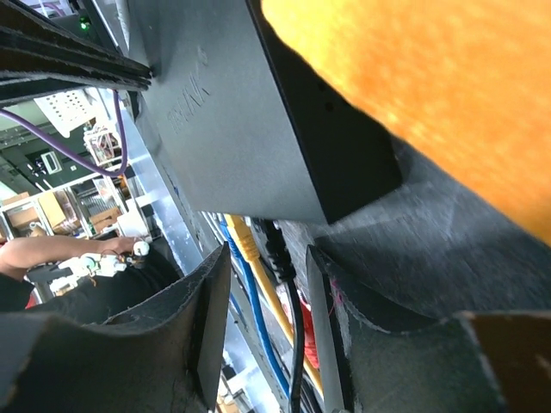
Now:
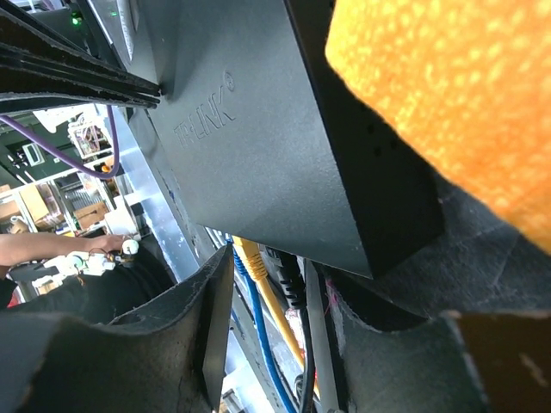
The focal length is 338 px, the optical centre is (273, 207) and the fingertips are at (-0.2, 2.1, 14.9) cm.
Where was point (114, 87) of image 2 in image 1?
[105, 67]
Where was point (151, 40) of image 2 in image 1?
[140, 29]
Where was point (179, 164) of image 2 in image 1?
[173, 151]
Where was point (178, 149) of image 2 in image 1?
[172, 135]
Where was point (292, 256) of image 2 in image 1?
[277, 231]
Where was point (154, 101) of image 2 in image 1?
[144, 82]
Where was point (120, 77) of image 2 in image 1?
[110, 57]
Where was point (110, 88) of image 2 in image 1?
[101, 68]
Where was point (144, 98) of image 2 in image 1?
[134, 79]
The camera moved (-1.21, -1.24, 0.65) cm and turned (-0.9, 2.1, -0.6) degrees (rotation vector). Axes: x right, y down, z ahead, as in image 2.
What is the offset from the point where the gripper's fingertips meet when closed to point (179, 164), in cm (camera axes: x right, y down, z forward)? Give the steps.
Match in image 1: (173, 151)
Lens distortion: small
Corrected for the turn = (173, 151) rotated by (0.9, -2.1, 0.6) degrees = (160, 144)
Disparity in y = 144 − 164 = -20 px
Pixels from centre = 144 − 207 = -63 px
Depth = (focal length × move down − pixels from centre × move ahead) / disparity = (338 × (-1.24) − (-63) × 0.65) / (-20) = (-419.12 − (-40.95)) / (-20) = -378.17 / (-20) = 18.9 cm
Right of the camera = (x − centre x) × depth / focal length = (179 − 273) × 18.9 / 338 = -5.3 cm
Down from the camera = (y − centre y) × depth / focal length = (164 − 207) × 18.9 / 338 = -2.4 cm
From the fingertips = (right, down, depth) − fingertips = (-5.3, -2.4, 18.9) − (-0.2, 2.1, 14.9) = (-5.1, -4.5, 4.0) cm
Between the fingers? no
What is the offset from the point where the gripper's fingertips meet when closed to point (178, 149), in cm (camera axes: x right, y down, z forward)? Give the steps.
Match in image 1: (172, 135)
Lens distortion: small
Corrected for the turn = (172, 135) rotated by (0.9, -2.1, 0.6) degrees = (159, 127)
Disparity in y = 127 − 149 = -22 px
Pixels from centre = 127 − 207 = -80 px
Depth = (focal length × move down − pixels from centre × move ahead) / disparity = (338 × (-1.24) − (-80) × 0.65) / (-22) = (-419.12 − (-52)) / (-22) = -367.12 / (-22) = 16.7 cm
Right of the camera = (x − centre x) × depth / focal length = (178 − 273) × 16.7 / 338 = -4.7 cm
Down from the camera = (y − centre y) × depth / focal length = (149 − 207) × 16.7 / 338 = -2.9 cm
From the fingertips = (right, down, depth) − fingertips = (-4.7, -2.9, 16.7) − (-0.2, 2.1, 14.9) = (-4.5, -5.0, 1.8) cm
Between the fingers? no
